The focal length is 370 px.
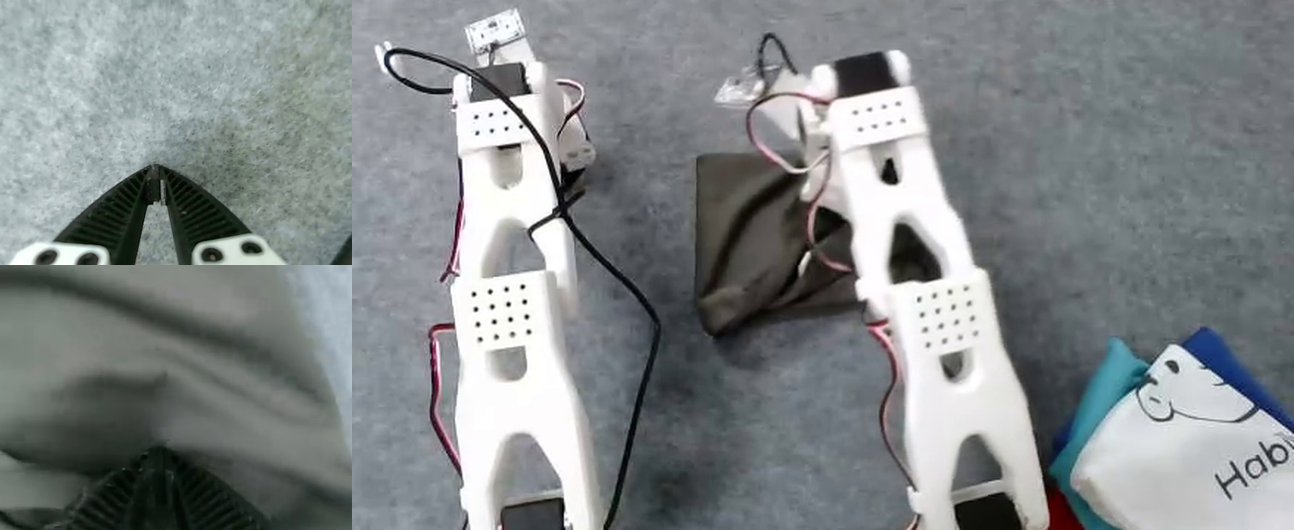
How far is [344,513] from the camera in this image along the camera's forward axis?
0.140 metres

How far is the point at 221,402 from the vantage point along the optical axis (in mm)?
127

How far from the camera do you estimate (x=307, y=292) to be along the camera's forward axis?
0.363ft

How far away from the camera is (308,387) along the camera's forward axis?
123mm

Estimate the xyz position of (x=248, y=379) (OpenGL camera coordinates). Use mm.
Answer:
(25, 6, -125)

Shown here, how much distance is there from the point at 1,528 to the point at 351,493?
14.3cm

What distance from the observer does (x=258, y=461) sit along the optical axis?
13.2 centimetres

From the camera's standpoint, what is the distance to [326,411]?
4.93 inches

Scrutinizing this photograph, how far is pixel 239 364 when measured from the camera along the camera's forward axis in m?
0.123

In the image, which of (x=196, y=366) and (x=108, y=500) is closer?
(x=108, y=500)

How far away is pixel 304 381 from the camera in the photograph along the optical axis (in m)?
0.122

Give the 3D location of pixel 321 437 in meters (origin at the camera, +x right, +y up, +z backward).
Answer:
(0.052, -0.014, -0.128)

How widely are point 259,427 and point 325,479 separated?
0.033 metres

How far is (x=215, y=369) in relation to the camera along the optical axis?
125 mm

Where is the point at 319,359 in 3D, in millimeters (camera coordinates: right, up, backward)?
(47, 12, -119)

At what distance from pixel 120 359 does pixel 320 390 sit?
68 millimetres

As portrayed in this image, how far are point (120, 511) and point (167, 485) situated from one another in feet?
0.086

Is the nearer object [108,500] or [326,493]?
[108,500]
